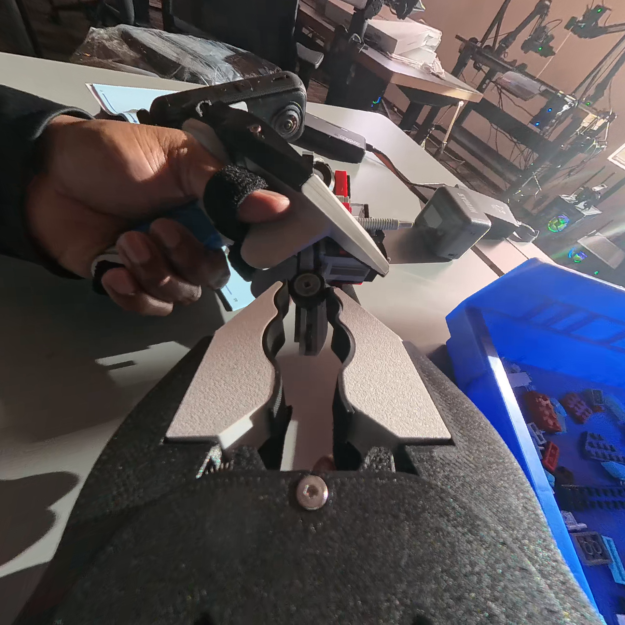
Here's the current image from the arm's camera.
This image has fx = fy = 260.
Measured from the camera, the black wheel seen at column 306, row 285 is 5 in away.
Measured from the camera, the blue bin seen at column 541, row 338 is 10 in away.
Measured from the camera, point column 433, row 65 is 49 in away.
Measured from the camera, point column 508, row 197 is 92 in away.
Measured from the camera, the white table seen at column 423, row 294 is 12 in away.
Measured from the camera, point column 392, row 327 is 10 in away.
